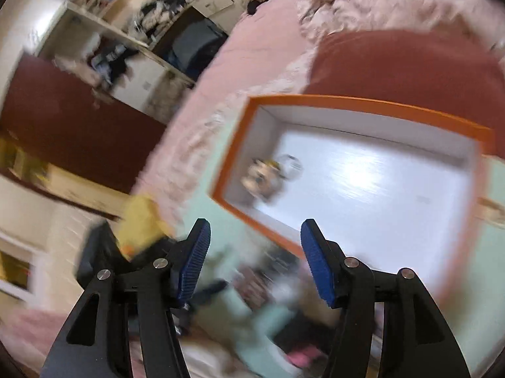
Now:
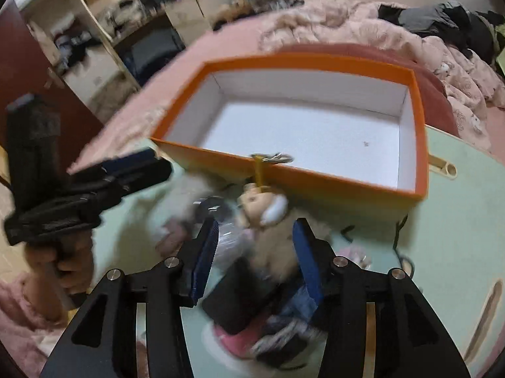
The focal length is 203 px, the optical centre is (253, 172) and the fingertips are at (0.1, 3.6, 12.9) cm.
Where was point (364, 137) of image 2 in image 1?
[425, 190]
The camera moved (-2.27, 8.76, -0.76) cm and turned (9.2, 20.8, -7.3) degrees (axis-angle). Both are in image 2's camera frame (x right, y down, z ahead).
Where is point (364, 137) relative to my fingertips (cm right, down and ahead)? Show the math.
In image 1: (425, 190)
Lens distortion: too large to triangulate
Depth ≈ 18.7 cm
Right of the camera ≈ 11.6 cm
Down from the camera ≈ -3.7 cm
From the fingertips = (right, down, depth) − fingertips = (11.6, -3.7, 18.7) − (0.1, 3.6, 12.9) = (11.5, -7.3, 5.8) cm
Between the fingers? no
